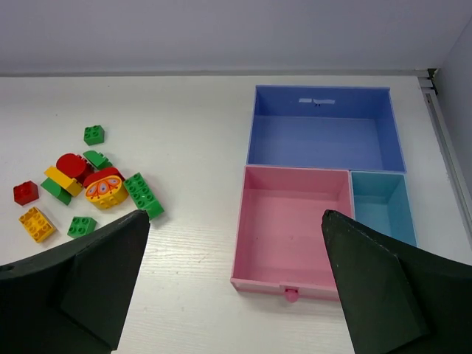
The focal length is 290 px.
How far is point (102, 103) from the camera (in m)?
0.629
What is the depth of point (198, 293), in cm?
40.7
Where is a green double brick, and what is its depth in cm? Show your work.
Position in the image: (142, 195)
Endpoints: (135, 203), (152, 191)
Apparent span = sqrt((152 - 135)^2 + (203 - 191)^2) = 21 px
Real span: about 3.1 cm
Distance from the camera = focal length * real span / apparent span = 290 * 3.1 / 21 = 42.8 cm
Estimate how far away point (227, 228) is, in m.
0.454
